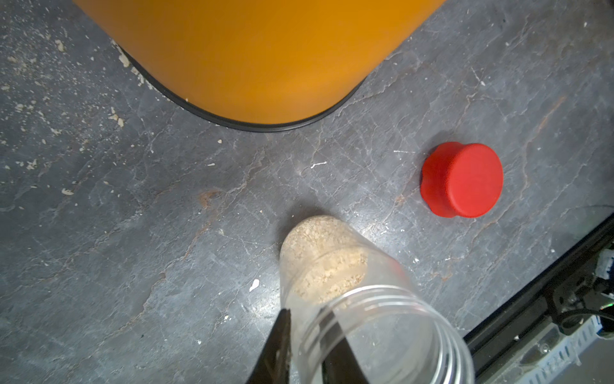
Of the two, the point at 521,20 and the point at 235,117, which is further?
the point at 521,20

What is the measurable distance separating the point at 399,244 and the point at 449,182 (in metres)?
0.073

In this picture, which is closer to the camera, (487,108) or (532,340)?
(487,108)

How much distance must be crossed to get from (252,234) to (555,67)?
374mm

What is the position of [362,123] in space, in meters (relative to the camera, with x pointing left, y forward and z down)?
(-0.054, 0.201, -0.063)

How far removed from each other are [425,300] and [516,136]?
0.199 metres

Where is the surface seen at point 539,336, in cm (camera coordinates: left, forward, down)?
(-29.6, 27.0, 16.8)

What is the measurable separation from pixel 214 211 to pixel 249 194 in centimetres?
3.2

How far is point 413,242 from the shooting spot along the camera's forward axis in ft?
0.734

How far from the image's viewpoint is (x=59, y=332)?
164 mm

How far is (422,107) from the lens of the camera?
21.3cm

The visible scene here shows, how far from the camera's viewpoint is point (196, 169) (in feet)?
0.574

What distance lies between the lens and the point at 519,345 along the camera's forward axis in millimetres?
266

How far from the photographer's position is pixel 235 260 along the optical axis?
0.188 metres

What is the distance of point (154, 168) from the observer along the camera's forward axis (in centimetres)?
16.9

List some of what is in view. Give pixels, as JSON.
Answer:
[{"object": "slim clear cylindrical jar", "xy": [332, 266]}]

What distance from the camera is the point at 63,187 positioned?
157 mm

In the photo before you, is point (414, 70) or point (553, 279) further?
point (553, 279)
